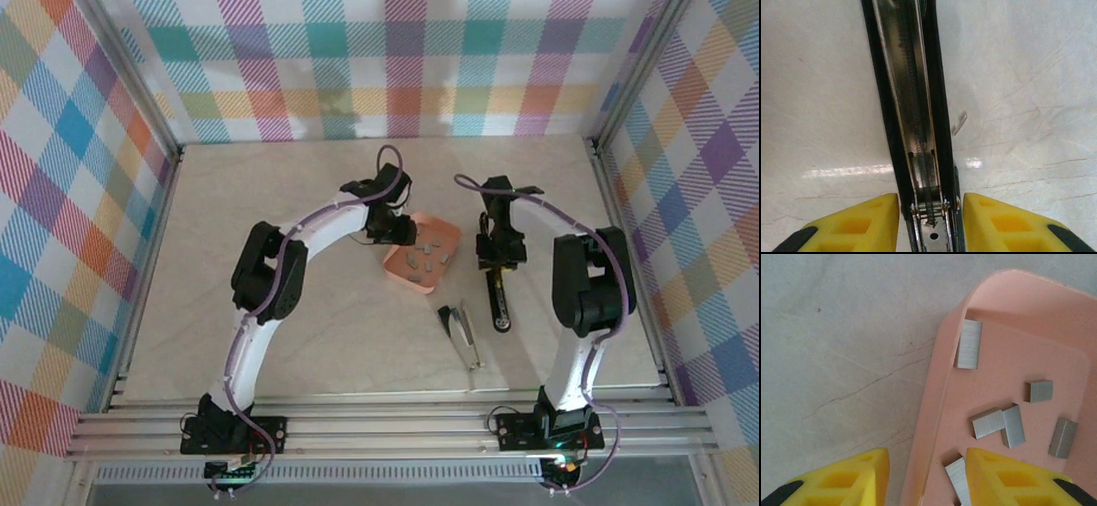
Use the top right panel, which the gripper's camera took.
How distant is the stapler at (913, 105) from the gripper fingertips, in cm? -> It measures 5 cm.
